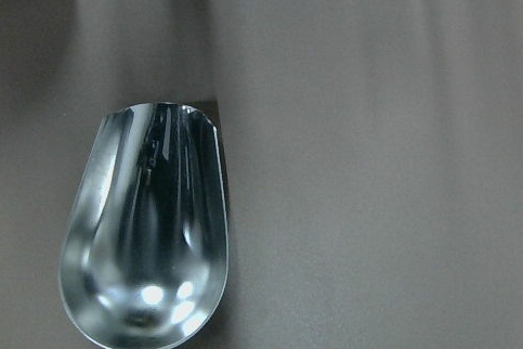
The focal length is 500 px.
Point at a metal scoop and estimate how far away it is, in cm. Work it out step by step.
Pixel: (143, 258)
Opposite edges: (63, 248), (226, 248)
Size in the image = 226 - 63 = 163 px
Actual size: about 9.4 cm
Depth = focal length * actual size / size in the image = 500 * 9.4 / 163 = 28.8 cm
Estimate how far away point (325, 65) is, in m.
0.330
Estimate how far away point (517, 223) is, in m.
0.339
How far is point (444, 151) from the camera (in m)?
0.335
